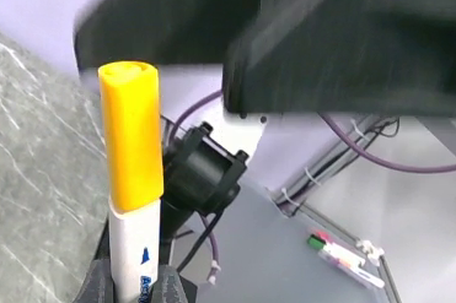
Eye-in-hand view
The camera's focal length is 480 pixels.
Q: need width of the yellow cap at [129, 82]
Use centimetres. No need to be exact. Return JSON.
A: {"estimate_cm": 1}
